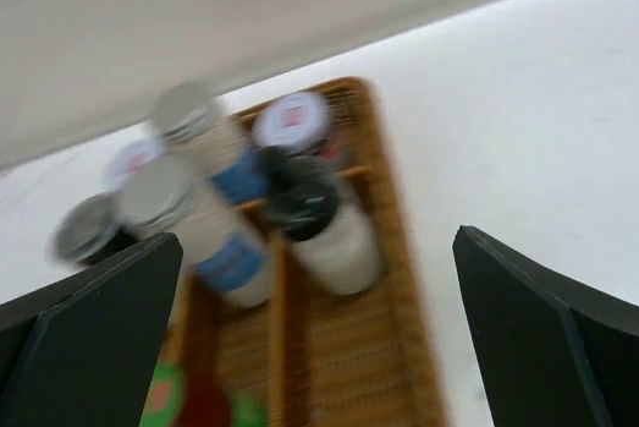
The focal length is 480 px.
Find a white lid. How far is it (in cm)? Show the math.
Position in the image: (296, 121)
Edges: (255, 142), (327, 106)
Size in pixels = √((327 - 255)² + (142 - 106)²) = 80 px
Physical size ≈ 6.8 cm
Depth = focal length × physical size / size in pixels = 480 × 6.8 / 80 = 40.8 cm
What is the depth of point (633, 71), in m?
0.436
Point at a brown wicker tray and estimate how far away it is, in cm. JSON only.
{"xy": [342, 372], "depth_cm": 35.7}
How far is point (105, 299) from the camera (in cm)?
10.1
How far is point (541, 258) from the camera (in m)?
0.363
